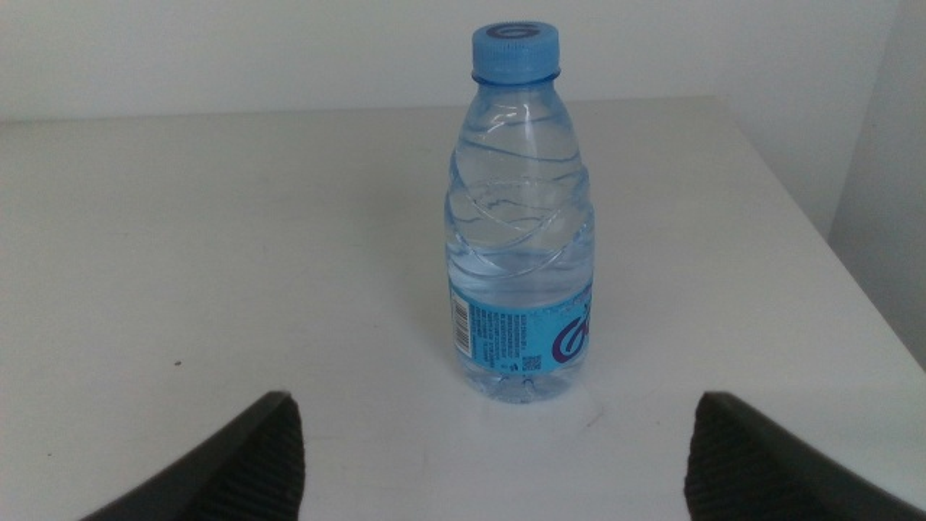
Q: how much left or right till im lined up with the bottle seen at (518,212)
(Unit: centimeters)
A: right 1.4cm
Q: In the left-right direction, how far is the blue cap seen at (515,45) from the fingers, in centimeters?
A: right 1.1cm
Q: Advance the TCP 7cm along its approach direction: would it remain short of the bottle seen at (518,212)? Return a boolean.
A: true
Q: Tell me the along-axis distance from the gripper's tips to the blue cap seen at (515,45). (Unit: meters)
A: roughly 0.133m
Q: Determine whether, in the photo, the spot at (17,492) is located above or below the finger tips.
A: below
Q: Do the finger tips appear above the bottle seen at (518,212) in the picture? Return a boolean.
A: false
